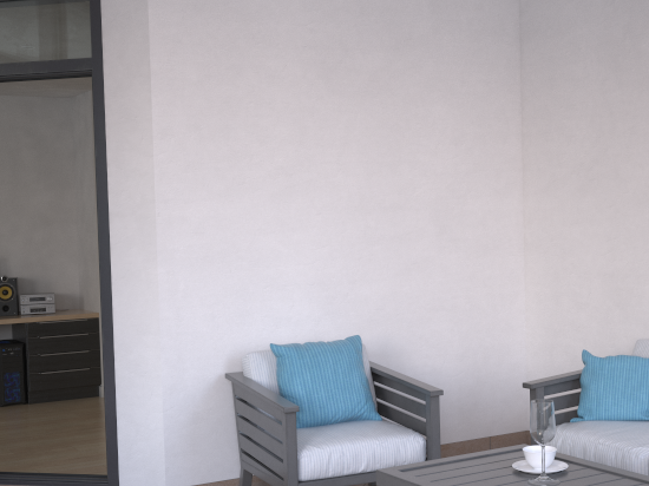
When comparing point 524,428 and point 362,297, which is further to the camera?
point 524,428

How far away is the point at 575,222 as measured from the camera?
230 inches

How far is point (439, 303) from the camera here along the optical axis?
19.5ft

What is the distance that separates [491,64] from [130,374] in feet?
8.96

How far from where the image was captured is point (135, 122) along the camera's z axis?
5157mm

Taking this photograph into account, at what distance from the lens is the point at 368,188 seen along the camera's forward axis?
572 cm

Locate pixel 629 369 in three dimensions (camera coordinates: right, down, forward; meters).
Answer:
(1.46, 0.61, 4.93)

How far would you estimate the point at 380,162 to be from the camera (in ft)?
18.9

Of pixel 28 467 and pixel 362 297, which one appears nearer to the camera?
pixel 362 297

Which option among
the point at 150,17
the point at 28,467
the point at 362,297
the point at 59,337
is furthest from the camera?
the point at 59,337

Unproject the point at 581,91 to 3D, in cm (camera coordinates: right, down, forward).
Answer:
(143, -84, 577)

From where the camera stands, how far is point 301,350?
5097 mm

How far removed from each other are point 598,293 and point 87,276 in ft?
17.5

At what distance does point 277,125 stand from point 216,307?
3.25ft

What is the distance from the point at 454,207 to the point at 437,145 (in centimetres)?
37

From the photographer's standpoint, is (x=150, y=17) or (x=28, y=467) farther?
(x=28, y=467)

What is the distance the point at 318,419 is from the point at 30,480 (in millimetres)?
1561

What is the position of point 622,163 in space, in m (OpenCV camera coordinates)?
(1.59, -0.42, 5.50)

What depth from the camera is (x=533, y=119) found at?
6.12 metres

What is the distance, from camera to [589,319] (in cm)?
576

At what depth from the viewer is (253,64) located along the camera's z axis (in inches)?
212

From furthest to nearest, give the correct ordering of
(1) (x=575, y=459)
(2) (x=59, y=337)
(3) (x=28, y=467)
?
(2) (x=59, y=337)
(3) (x=28, y=467)
(1) (x=575, y=459)

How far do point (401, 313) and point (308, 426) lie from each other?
1.09 meters
